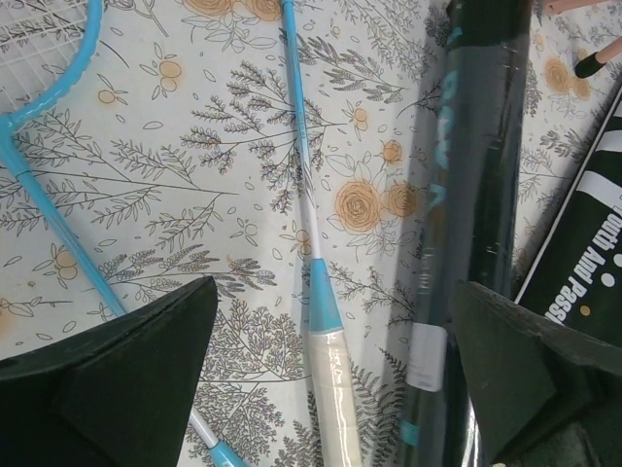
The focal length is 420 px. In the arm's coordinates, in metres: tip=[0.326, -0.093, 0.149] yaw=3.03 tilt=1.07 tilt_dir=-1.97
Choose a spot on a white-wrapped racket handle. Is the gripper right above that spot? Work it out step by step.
White-wrapped racket handle: pixel (327, 344)
Spot straight below the gripper: (237, 289)
Error right in the image ~ 0.050 m
Error up in the image ~ -0.035 m
Image right, in the arm's axes = (cos(yaw), sin(yaw)) = (cos(3.03), sin(3.03)) = (-0.994, 0.111)
Image up, in the arm's axes = (-sin(yaw), cos(yaw)) = (-0.111, -0.994)
Move = error right * image right + error up * image up = 0.050 * (-0.994, 0.111) + (-0.035) * (-0.111, -0.994) = (-0.046, 0.040) m
Target = tip + move = (0.326, -0.093) + (-0.046, 0.040) = (0.280, -0.053) m
Length of the move = sqrt((-0.046)**2 + 0.040**2) = 0.061 m
Lined up (within 0.02 m)? 0.061 >= 0.02, so no
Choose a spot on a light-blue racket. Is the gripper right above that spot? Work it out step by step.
Light-blue racket: pixel (9, 48)
Spot straight below the gripper: (237, 289)
Error right in the image ~ -0.131 m
Error up in the image ~ 0.130 m
Image right, in the arm's axes = (cos(yaw), sin(yaw)) = (cos(3.03), sin(3.03)) = (-0.994, 0.111)
Image up, in the arm's axes = (-sin(yaw), cos(yaw)) = (-0.111, -0.994)
Move = error right * image right + error up * image up = -0.131 * (-0.994, 0.111) + 0.130 * (-0.111, -0.994) = (0.116, -0.144) m
Target = tip + move = (0.326, -0.093) + (0.116, -0.144) = (0.442, -0.237) m
Length of the move = sqrt(0.116**2 + (-0.144)**2) = 0.185 m
Lined up (within 0.02 m)? 0.185 >= 0.02, so no
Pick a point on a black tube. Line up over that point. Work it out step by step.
Black tube: pixel (469, 223)
Spot straight below the gripper: (237, 289)
Error right in the image ~ 0.151 m
Error up in the image ~ 0.048 m
Image right, in the arm's axes = (cos(yaw), sin(yaw)) = (cos(3.03), sin(3.03)) = (-0.994, 0.111)
Image up, in the arm's axes = (-sin(yaw), cos(yaw)) = (-0.111, -0.994)
Move = error right * image right + error up * image up = 0.151 * (-0.994, 0.111) + 0.048 * (-0.111, -0.994) = (-0.155, -0.031) m
Target = tip + move = (0.326, -0.093) + (-0.155, -0.031) = (0.171, -0.124) m
Length of the move = sqrt((-0.155)**2 + (-0.031)**2) = 0.158 m
Lined up before the move (within 0.02 m)? 0.158 >= 0.02, so no
